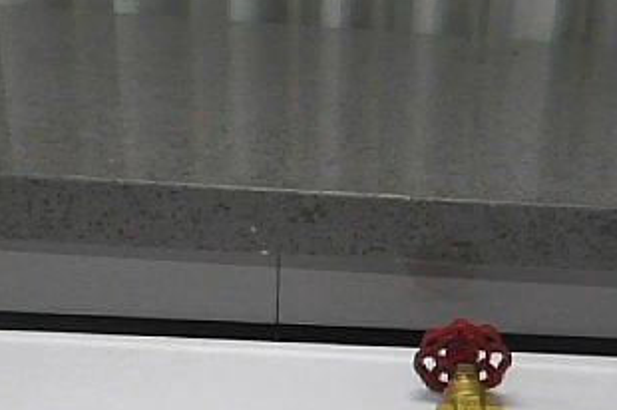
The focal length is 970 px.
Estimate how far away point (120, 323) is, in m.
0.596
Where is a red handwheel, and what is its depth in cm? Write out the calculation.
Position in the image: (462, 343)
Edges: (416, 356), (509, 352)
Span in the image = sqrt((509 - 416)**2 + (356 - 352)**2) = 93 px
Real span ~ 5.0 cm
Depth = focal length * real span / span in the image = 970 * 5.0 / 93 = 52.2 cm
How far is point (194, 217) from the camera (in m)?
0.557
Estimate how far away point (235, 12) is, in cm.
103.6
